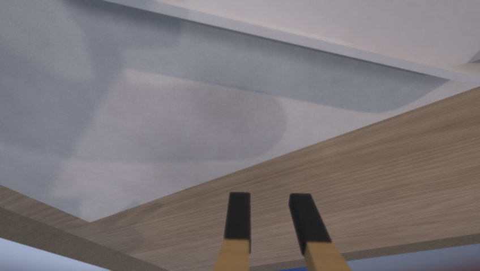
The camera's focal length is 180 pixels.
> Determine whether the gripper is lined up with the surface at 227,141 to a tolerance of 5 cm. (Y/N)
Y
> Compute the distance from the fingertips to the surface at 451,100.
15.5 cm
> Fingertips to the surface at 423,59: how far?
12.2 cm
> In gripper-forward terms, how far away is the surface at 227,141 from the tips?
7.3 cm
